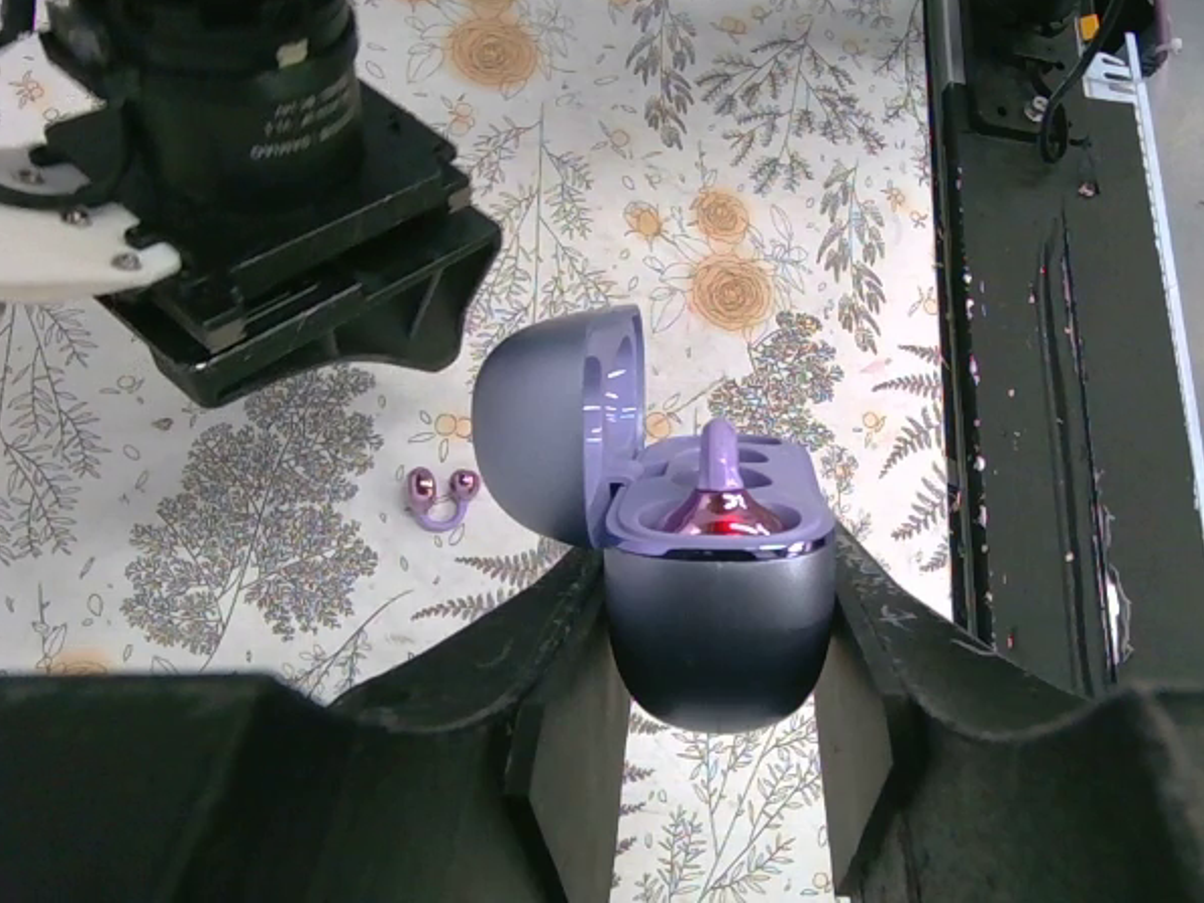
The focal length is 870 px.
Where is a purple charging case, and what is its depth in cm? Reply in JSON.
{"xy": [722, 600], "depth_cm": 9.5}
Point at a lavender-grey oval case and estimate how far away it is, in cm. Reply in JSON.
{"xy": [556, 407], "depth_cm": 9.7}
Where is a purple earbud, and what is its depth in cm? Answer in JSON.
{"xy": [437, 510], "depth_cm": 36.1}
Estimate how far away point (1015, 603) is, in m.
0.403
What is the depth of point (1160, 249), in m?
0.484
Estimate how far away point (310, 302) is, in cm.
23.0
